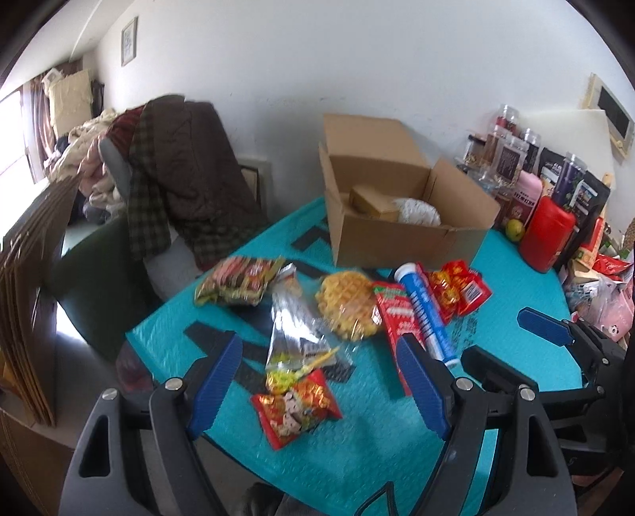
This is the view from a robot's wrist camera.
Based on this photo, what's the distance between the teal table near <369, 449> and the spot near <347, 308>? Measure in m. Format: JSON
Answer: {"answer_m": 0.144}
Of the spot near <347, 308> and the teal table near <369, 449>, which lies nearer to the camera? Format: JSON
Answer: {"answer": "teal table"}
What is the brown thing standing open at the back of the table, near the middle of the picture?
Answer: A cardboard box
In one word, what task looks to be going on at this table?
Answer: Packing
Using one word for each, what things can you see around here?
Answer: Box, snacks, table, jackets, jars, bottles, chair, wall
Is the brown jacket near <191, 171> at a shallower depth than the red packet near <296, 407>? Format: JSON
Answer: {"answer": false}
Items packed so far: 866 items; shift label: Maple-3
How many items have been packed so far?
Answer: 866 items
